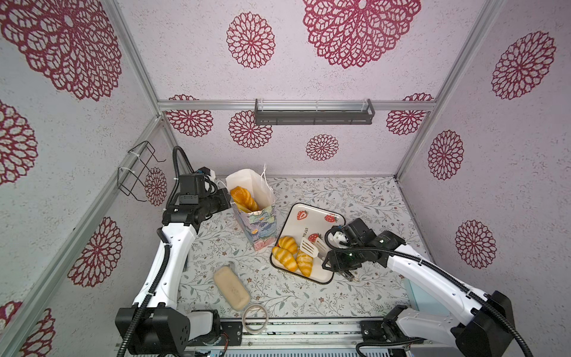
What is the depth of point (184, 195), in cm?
57.2
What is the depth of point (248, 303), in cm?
79.7
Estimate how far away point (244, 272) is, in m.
0.903
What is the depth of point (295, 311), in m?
0.808
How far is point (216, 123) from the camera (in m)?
1.028
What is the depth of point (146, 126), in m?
0.905
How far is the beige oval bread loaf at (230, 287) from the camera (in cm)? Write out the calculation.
Actual span ≈ 18.5 cm
Edge pixels: (216, 268), (245, 306)
Span in the image = sqrt((245 - 216)^2 + (306 - 268)^2) = 48 px
Focal length ≈ 220 px
Distance from the camera = focal length * actual span / span in the image = 220 * 18.5 / 48 = 84.8 cm
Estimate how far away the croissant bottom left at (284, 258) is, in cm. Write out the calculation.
Actual span ≈ 13.0 cm
Edge pixels: (273, 246), (296, 269)
Span in the image = sqrt((296 - 273)^2 + (269 - 246)^2) = 33 px
Distance from the camera = focal length * actual span / span in the image = 220 * 13.0 / 33 = 86.7 cm
